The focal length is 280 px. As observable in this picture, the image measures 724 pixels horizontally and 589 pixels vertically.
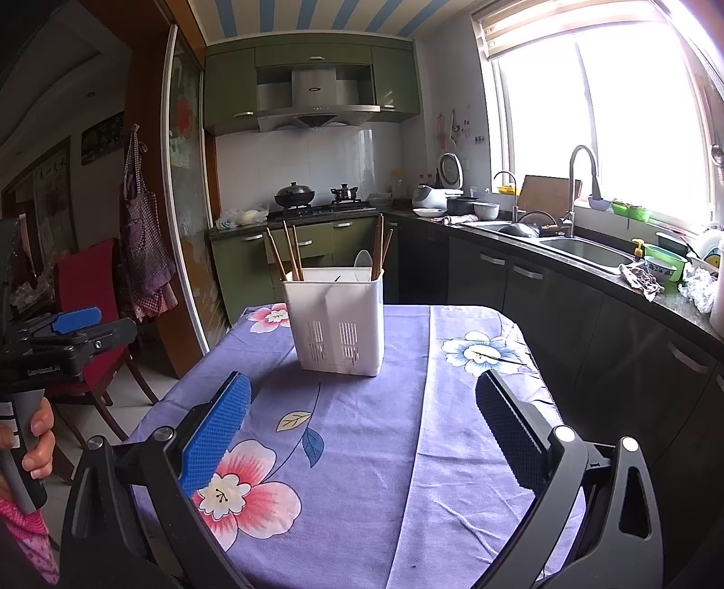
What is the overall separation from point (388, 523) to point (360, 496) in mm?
44

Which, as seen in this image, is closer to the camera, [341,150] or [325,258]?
[325,258]

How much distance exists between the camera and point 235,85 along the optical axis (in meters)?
1.498

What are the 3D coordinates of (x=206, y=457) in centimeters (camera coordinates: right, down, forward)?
(-5.0, 5.1, 7.0)

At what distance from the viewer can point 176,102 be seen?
1053mm

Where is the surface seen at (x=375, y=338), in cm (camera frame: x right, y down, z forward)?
(2.3, 5.5, 39.2)

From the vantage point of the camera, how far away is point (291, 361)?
1.552 ft

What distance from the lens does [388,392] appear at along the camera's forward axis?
1.272 ft

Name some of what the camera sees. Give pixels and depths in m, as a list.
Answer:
- table (371,431): 0.322 m

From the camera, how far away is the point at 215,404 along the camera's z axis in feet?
0.274

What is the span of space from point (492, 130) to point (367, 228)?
1.158 metres

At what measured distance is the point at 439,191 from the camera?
1.629m

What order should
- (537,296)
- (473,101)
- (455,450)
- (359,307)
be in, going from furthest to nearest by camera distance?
(473,101)
(537,296)
(359,307)
(455,450)

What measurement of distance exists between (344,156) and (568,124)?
73.93 inches

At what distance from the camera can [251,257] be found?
6.116ft

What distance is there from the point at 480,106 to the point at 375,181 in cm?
126.5

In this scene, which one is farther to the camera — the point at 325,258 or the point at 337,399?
the point at 325,258

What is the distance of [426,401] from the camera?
360 mm
